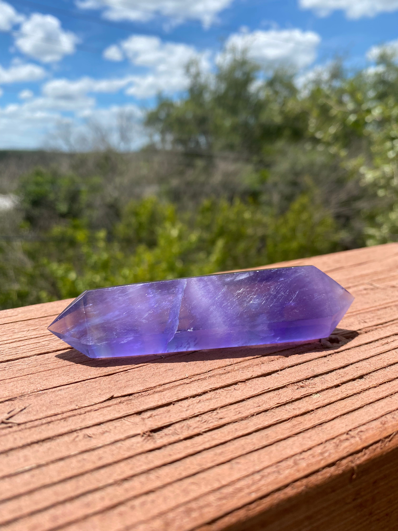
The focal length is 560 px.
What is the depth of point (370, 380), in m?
0.13
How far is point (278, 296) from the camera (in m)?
0.15
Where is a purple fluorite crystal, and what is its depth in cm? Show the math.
Location: (203, 312)
Opposite edges: (48, 327), (352, 297)
Span in pixels = √((352 − 48)² + (327 − 297)²) = 305 px
Real span ≈ 7.8 cm
Depth = focal length × real span ÷ span in pixels = 560 × 7.8 ÷ 305 = 14.3 cm
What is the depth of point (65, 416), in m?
0.12
